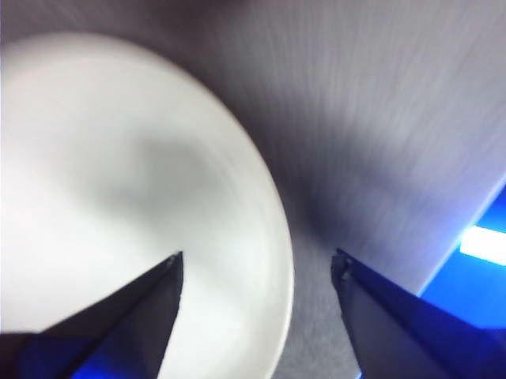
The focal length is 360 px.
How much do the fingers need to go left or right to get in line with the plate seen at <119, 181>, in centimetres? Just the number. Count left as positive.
6.5
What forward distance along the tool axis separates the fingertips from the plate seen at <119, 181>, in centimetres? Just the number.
4.5
